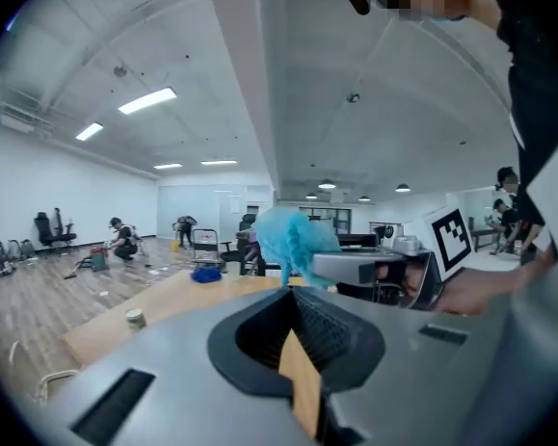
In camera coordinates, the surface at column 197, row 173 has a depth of 5716 millimetres.
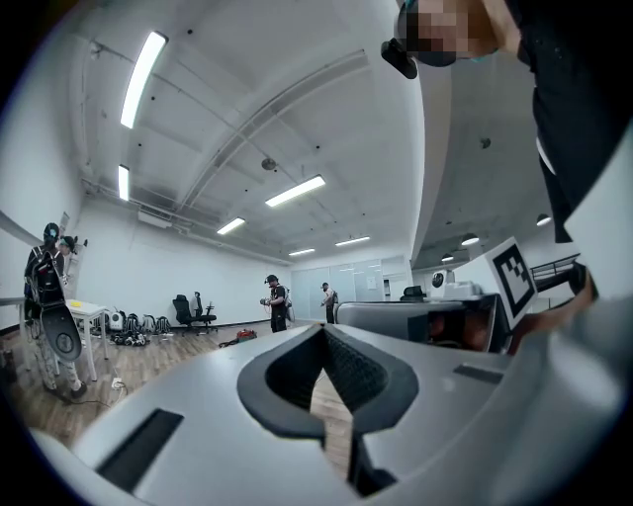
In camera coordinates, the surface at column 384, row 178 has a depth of 3300 millimetres.
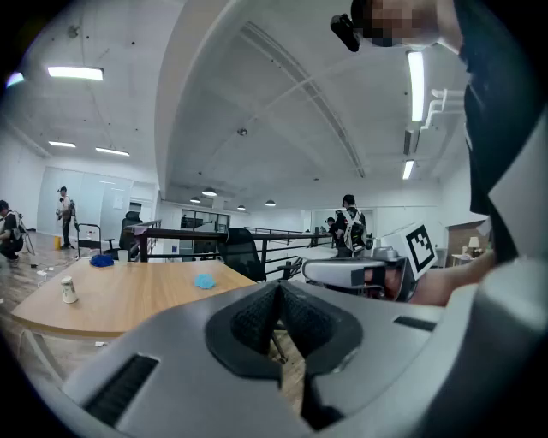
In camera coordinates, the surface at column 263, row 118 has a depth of 2687 millimetres.
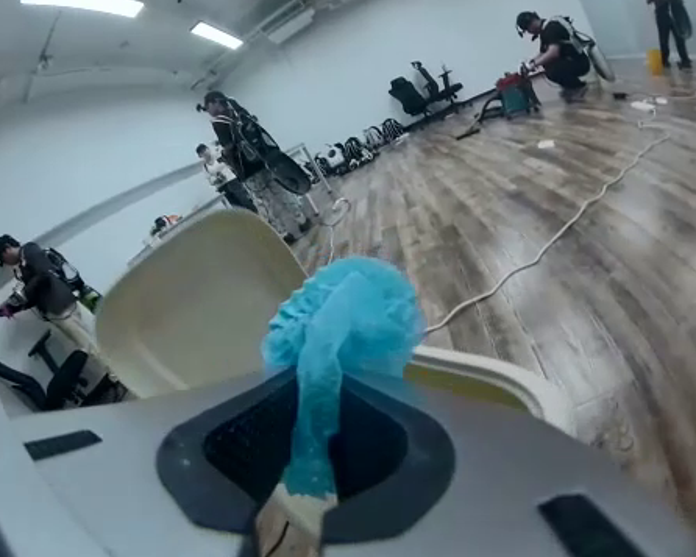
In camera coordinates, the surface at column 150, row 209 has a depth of 2271 millimetres.
